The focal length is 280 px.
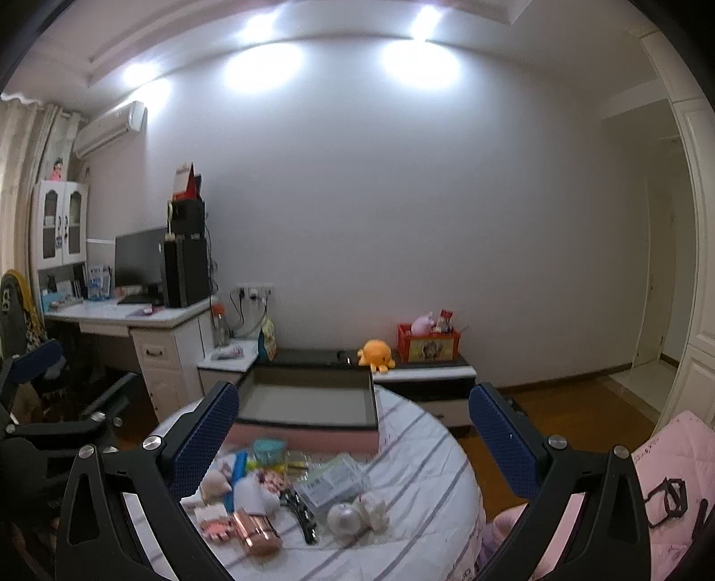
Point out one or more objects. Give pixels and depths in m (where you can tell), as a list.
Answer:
- low cabinet (425,371): 1.354 m
- red crate (426,346): 1.435 m
- clear plastic box (333,484)
- orange plush (376,352): 1.356 m

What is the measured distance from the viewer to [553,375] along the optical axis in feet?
5.736

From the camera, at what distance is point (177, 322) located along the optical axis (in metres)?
1.108

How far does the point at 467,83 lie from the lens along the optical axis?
128.2cm

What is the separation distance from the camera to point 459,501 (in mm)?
286

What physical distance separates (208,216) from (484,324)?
187.6 centimetres

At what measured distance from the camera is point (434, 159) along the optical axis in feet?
4.666

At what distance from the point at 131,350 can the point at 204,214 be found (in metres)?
1.358

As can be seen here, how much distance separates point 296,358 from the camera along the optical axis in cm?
150.8

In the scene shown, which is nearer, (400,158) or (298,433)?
(298,433)

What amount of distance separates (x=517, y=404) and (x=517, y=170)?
1598mm

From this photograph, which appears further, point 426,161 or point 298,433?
point 426,161

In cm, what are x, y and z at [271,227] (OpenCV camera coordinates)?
(-46.6, -45.4, 150.3)

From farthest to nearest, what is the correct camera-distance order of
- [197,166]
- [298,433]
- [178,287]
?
[197,166] > [178,287] > [298,433]

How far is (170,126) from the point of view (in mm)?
1323

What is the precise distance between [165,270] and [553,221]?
2441mm

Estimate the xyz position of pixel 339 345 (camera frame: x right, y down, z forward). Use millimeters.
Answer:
(-72, 237, 1659)

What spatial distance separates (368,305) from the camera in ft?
5.274
